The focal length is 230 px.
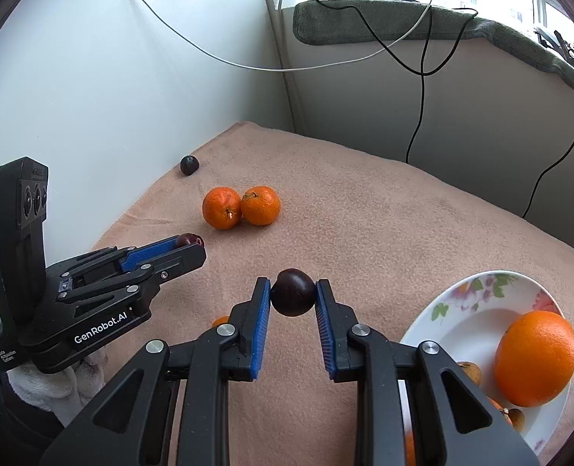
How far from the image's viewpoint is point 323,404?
4.81 inches

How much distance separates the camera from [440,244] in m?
0.17

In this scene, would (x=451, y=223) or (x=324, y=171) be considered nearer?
(x=451, y=223)

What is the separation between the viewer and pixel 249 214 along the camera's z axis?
0.693ft

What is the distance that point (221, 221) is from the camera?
0.21m

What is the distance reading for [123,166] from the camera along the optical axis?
24.4 centimetres

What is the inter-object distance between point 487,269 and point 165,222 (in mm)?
340

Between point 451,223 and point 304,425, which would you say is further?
point 451,223

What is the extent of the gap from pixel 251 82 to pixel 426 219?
0.35 m

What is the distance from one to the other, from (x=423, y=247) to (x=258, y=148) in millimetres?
238

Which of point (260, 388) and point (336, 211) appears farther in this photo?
point (336, 211)

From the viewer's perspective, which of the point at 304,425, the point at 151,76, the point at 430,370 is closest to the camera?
the point at 430,370

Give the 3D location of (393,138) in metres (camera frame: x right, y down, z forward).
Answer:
(0.181, -0.159, 0.343)

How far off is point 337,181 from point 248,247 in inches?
4.48

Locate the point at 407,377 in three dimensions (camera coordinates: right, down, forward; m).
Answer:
(0.042, 0.051, 0.062)

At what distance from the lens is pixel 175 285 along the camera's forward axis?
199 millimetres

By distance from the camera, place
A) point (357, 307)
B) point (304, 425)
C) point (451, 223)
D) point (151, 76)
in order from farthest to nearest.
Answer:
point (151, 76)
point (451, 223)
point (357, 307)
point (304, 425)

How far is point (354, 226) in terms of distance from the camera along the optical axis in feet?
0.65

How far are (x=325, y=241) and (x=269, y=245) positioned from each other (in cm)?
4.9

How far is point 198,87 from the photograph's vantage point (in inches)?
10.93

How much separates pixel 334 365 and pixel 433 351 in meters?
0.04

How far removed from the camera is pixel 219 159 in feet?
1.01

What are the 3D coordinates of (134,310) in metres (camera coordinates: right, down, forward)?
(-0.079, 0.040, 0.097)
